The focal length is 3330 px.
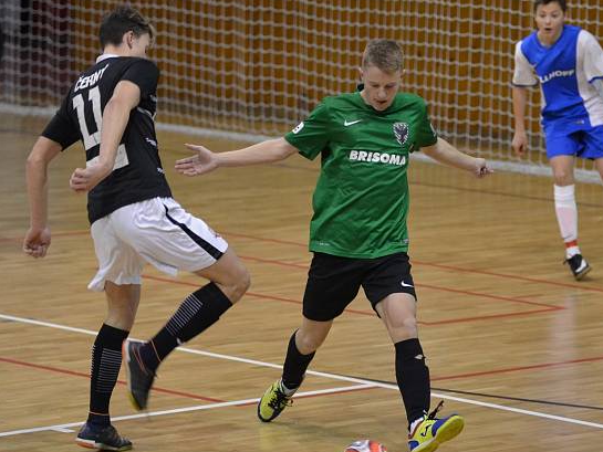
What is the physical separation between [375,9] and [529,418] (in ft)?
67.4

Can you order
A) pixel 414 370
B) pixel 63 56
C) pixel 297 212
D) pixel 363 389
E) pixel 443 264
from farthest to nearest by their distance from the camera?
pixel 63 56 > pixel 297 212 > pixel 443 264 > pixel 363 389 > pixel 414 370

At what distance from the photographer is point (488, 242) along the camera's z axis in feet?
71.3

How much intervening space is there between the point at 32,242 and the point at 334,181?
3.76 feet

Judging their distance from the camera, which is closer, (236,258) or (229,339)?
(236,258)

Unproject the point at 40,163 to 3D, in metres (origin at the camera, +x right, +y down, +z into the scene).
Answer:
(-0.93, -0.22, 11.82)

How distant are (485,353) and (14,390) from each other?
266cm

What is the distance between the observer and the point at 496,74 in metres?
31.7

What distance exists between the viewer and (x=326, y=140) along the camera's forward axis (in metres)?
12.4

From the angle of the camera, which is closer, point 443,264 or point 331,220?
point 331,220

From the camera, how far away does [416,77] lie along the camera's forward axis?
33.0 metres

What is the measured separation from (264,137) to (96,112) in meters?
20.4

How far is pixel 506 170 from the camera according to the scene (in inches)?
1140

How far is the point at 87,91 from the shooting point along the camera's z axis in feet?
39.0

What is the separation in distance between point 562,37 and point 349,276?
7.66 meters

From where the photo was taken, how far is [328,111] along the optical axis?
12275mm

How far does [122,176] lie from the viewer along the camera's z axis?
1194 cm

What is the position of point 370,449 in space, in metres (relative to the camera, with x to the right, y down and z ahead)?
(0.23, 0.74, 11.09)

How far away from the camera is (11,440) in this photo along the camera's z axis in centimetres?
1234

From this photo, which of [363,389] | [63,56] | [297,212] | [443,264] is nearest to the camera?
[363,389]

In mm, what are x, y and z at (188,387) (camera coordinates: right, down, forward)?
(-478, 685, 14101)

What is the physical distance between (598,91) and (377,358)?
189 inches
